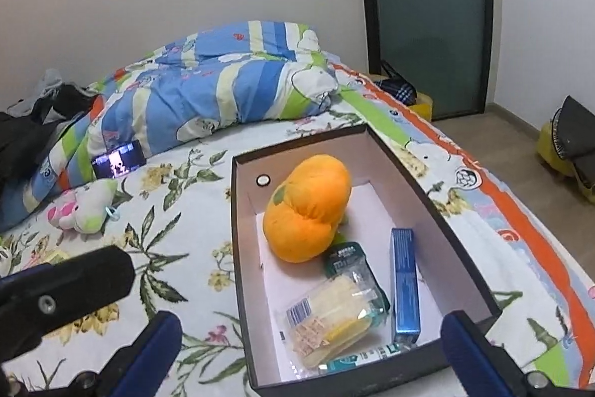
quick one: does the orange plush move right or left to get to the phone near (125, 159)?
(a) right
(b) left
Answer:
(b)
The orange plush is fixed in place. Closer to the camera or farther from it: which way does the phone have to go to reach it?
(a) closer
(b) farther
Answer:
(a)
